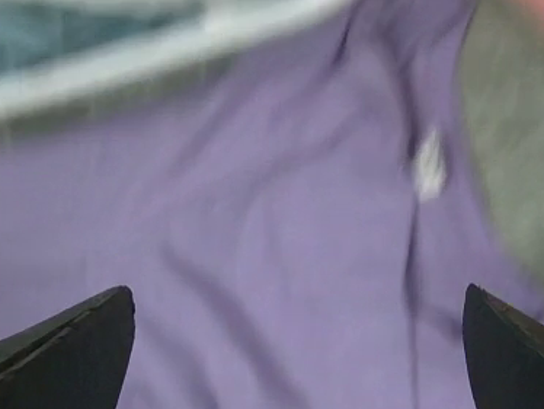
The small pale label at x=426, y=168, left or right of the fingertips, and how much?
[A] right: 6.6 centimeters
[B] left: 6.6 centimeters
[A]
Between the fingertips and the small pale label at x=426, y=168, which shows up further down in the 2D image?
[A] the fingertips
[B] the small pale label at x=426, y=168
[A]
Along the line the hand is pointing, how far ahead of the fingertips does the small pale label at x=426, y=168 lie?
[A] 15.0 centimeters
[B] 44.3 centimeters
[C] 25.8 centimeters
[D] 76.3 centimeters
[A]
